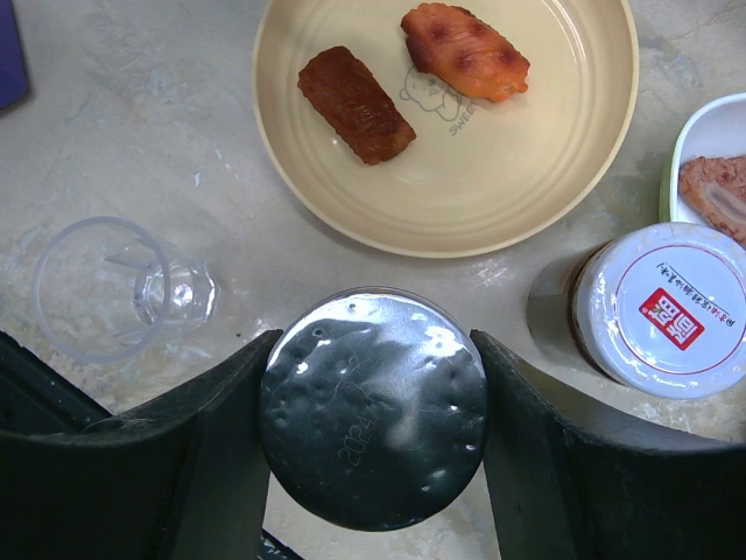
Operator: Panning which way, left or right, would carry the jar out of view before it ever reaches the centre?
[A] left
[B] right
Robot: A
Operator: If the image were mirrored left to right before planning, on which side, right or left, would the jar appear?
[A] left
[B] right
Robot: A
